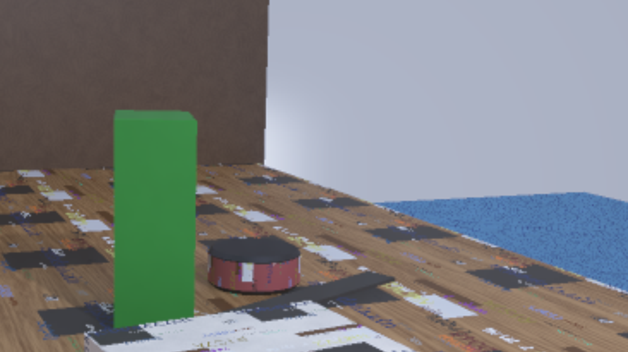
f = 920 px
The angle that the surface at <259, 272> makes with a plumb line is 1°.
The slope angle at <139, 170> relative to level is 90°.
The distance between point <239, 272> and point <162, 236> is 125 mm.
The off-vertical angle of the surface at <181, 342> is 90°.
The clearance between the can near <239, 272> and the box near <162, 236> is 35 mm.
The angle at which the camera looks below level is 8°.
